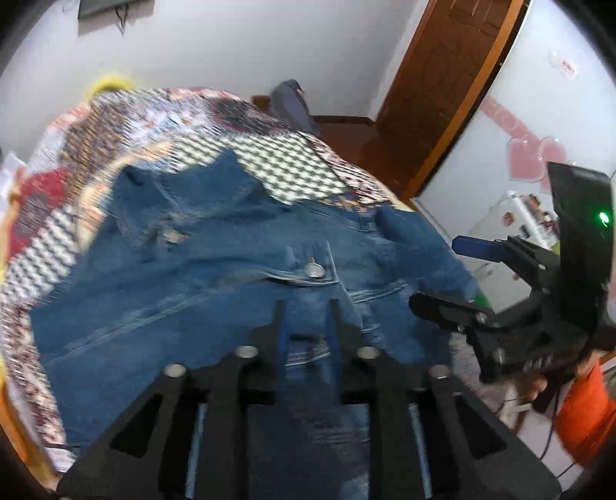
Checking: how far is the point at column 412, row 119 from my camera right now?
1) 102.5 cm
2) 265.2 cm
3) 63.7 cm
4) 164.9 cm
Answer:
4
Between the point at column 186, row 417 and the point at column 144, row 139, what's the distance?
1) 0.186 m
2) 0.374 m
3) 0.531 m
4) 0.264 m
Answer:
3
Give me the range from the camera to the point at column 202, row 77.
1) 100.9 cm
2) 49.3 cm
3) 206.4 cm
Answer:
1
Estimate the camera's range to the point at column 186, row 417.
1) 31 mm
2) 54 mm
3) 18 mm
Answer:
2
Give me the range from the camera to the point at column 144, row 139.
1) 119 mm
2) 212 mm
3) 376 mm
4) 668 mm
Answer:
3
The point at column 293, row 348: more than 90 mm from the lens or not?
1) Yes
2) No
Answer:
1
